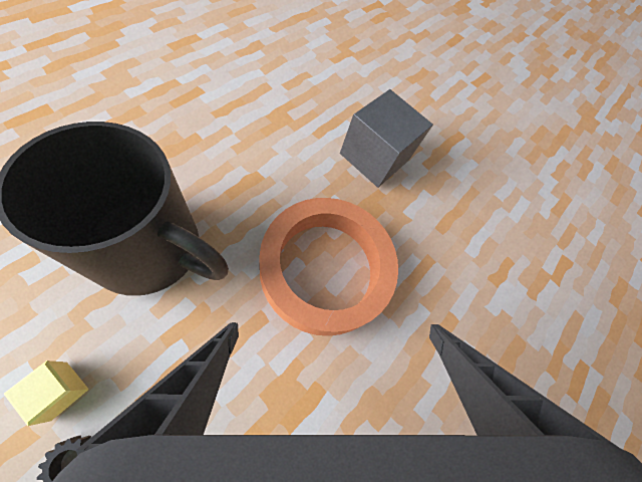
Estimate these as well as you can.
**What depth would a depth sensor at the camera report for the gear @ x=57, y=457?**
Approximately 0.171m.

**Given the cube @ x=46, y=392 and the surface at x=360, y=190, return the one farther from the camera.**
Looks like the surface at x=360, y=190.

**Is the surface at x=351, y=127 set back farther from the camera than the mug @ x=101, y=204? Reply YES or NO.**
YES.

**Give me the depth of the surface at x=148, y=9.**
Maybe 0.333m.

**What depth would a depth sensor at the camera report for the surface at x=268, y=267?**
Somewhere near 0.218m.

